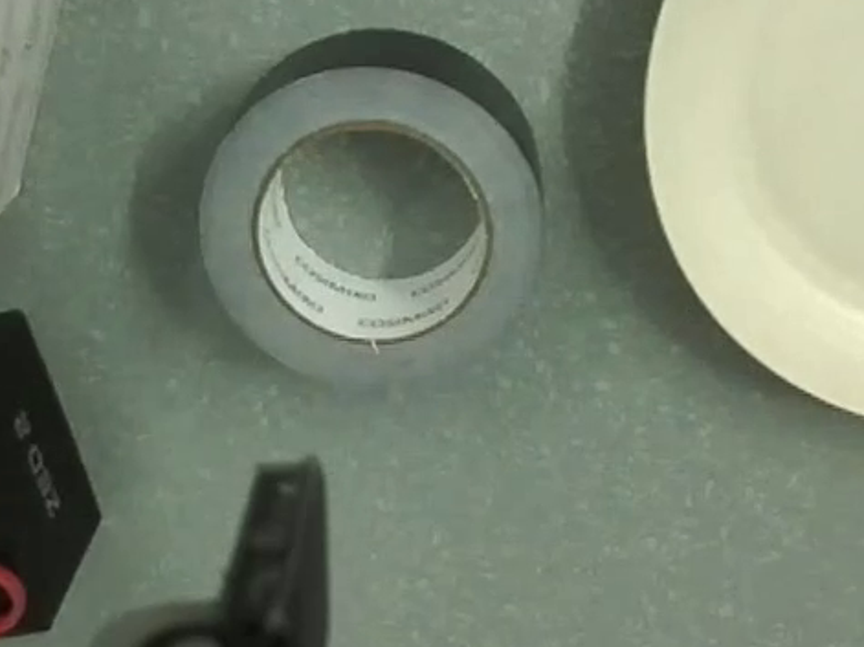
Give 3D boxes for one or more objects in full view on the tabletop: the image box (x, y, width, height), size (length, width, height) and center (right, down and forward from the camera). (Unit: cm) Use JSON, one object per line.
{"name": "gray duct tape roll", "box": [200, 31, 343, 354], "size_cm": [11.9, 11.3, 5.2], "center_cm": [-2.0, -4.4, 47.6]}

